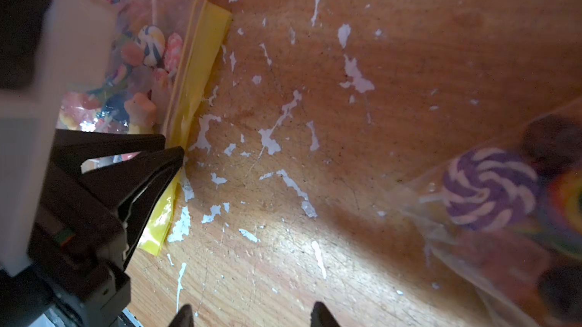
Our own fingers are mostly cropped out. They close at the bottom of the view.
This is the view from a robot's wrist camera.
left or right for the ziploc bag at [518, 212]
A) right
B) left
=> A)
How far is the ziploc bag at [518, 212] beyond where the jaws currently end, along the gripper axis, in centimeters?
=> 0.6 centimeters
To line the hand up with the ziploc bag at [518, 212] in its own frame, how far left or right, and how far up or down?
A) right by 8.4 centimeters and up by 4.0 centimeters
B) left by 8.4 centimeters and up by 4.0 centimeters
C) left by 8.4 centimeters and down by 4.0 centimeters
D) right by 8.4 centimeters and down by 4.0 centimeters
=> A)
